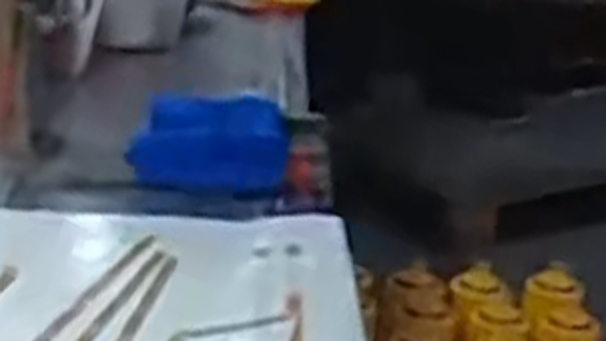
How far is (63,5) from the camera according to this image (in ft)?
4.71

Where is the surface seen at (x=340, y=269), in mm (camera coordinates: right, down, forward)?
(26, 69, 1003)

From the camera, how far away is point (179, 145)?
44.03 inches

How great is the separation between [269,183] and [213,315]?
0.21 meters

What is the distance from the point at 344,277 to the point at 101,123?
41.3 cm

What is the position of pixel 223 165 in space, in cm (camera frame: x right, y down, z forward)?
(-6.1, -0.4, 111.4)

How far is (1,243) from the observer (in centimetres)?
107.7

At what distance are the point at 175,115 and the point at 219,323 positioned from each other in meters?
0.31

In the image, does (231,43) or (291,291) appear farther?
(231,43)

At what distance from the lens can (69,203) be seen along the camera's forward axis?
1.14 m

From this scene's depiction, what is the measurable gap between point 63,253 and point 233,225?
129 millimetres

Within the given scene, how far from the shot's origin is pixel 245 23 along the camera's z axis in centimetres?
171.8

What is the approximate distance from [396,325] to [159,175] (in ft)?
3.16

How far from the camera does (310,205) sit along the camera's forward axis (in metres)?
1.10

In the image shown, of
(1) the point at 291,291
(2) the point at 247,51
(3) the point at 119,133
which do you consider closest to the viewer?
(1) the point at 291,291

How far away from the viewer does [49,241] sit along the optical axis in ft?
3.52

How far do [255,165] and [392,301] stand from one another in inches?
39.92

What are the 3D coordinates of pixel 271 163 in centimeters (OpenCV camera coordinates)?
(-2.4, -0.5, 111.2)

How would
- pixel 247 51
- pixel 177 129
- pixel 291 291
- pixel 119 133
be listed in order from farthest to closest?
pixel 247 51 > pixel 119 133 > pixel 177 129 > pixel 291 291

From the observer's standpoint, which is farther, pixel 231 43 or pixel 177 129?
pixel 231 43

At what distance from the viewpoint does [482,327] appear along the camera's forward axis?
2.04 m

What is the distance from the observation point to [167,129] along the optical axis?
1136mm
